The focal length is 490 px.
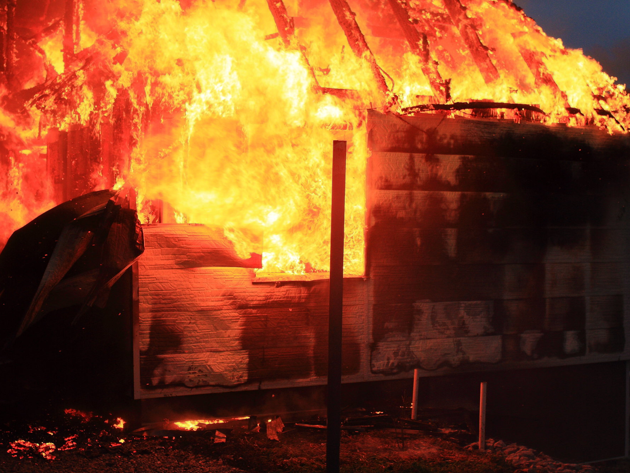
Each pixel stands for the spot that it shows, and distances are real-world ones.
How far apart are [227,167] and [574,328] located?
5507mm

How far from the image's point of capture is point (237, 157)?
6196 millimetres

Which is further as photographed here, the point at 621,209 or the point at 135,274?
the point at 621,209

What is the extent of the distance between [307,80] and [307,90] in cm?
12

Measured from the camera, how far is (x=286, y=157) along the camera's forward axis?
6305mm

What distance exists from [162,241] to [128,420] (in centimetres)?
208

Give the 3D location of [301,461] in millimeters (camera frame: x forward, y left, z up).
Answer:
(5061, 140, -2297)

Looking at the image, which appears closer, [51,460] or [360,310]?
[51,460]

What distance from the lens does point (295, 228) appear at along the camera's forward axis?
6.36 meters

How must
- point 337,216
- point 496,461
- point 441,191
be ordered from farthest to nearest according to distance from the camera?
point 441,191
point 496,461
point 337,216

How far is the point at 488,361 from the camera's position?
6932 millimetres

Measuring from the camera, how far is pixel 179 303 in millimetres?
5766

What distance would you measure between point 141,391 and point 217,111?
3.43m

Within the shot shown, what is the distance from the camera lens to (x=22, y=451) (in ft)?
15.2

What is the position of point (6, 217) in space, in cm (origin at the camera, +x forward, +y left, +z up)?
(694, 438, 27)

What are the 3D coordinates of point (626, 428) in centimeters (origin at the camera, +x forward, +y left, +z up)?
(766, -476, -293)

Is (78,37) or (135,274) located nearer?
(135,274)

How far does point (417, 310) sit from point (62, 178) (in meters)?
5.11

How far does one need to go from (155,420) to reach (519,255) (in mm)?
5295

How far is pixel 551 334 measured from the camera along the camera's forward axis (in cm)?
725

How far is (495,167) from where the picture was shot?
7.01m

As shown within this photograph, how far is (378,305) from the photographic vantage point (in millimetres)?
6432

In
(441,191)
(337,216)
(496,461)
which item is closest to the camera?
(337,216)
